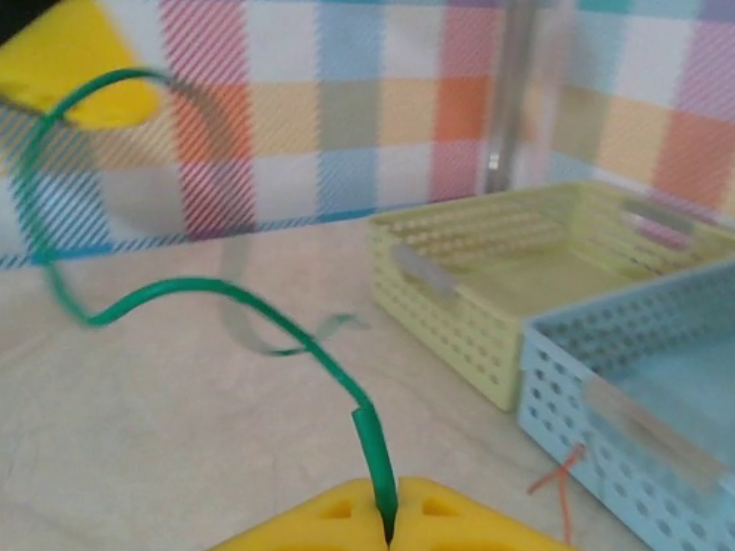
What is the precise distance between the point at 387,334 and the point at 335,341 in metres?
0.046

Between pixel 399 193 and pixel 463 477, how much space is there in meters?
0.544

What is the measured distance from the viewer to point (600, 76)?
27.73 inches

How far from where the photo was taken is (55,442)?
0.376 meters

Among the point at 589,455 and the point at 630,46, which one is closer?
the point at 589,455

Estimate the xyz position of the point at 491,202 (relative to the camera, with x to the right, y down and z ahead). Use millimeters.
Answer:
(126, -74, 594)

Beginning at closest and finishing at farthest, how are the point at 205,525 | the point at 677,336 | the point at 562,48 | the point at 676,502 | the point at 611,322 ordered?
the point at 676,502
the point at 205,525
the point at 611,322
the point at 677,336
the point at 562,48

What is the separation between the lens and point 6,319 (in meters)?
0.509

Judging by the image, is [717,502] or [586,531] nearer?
[717,502]

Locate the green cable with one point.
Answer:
(181, 285)

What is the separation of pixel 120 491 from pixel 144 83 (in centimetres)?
23.5

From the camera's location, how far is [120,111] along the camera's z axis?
0.779ft

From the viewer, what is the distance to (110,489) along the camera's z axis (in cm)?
34.2

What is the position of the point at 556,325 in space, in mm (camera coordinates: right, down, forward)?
(124, 33, 379)

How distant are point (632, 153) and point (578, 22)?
18.2cm

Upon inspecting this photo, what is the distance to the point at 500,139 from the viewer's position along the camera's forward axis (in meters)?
0.863

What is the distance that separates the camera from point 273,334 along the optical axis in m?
0.500

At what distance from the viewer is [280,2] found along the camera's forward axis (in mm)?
663
